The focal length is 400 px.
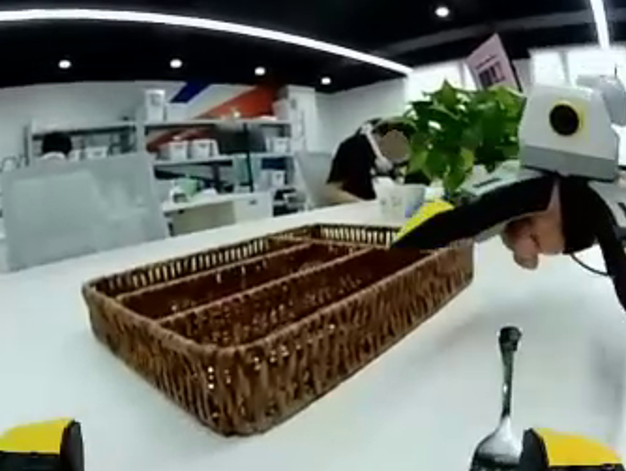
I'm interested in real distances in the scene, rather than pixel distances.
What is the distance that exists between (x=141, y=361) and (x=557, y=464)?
25.6 centimetres

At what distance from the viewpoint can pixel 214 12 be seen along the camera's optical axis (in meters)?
3.253

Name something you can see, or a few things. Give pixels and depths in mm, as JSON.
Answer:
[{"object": "wicker basket", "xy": [304, 349], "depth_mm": 214}, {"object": "potted green plant", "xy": [463, 128], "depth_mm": 746}, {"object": "steel fork", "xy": [499, 440], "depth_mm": 161}]

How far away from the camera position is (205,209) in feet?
10.204

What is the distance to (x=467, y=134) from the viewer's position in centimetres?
74.3

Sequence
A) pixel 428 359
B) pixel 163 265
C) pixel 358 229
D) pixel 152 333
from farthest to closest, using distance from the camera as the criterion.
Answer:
pixel 358 229 > pixel 163 265 > pixel 428 359 > pixel 152 333

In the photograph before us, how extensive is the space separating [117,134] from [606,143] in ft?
15.012

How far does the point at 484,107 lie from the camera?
0.717 meters

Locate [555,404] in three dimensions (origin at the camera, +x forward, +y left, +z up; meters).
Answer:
(0.178, -0.138, -0.095)

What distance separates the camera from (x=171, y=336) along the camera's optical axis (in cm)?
20.6

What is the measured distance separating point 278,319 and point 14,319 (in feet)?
1.196

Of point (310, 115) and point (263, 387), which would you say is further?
point (310, 115)

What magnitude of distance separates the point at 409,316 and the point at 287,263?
0.558 feet

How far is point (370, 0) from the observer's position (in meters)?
3.319

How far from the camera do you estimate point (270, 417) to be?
199 mm

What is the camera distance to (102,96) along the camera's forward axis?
398.8cm

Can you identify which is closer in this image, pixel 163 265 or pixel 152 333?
pixel 152 333

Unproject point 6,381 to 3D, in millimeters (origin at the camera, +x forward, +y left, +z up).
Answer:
(235, 250, -119)
